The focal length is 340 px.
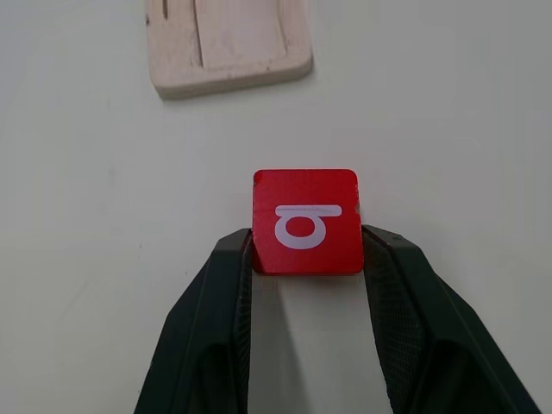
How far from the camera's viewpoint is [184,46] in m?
0.12

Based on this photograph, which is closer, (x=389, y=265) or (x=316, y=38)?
(x=389, y=265)

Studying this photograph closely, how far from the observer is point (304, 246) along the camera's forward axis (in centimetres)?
9.1

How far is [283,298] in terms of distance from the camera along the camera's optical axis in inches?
4.15

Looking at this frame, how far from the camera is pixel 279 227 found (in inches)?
3.65

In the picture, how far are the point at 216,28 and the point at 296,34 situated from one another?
0.03 meters

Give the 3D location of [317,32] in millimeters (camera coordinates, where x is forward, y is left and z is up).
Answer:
(134, -18, 69)

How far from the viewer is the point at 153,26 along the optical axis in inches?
4.98

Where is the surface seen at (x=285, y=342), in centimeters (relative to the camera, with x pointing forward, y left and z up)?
(10.1, -0.4, -4.1)

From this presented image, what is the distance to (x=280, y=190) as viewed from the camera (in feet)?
0.32

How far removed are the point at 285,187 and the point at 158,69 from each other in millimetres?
68

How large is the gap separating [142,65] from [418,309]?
127 millimetres

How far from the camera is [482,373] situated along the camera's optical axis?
0.181 ft

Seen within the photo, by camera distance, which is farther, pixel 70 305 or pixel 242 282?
pixel 70 305

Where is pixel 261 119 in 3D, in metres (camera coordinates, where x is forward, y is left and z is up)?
(0.125, 0.004, 0.032)

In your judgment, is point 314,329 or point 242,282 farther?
point 314,329

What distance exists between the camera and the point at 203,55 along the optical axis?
124 mm

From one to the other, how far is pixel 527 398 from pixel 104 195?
123 millimetres

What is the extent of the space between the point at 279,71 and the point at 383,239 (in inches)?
2.92

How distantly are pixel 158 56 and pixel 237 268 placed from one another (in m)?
0.09

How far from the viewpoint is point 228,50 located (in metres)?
0.12
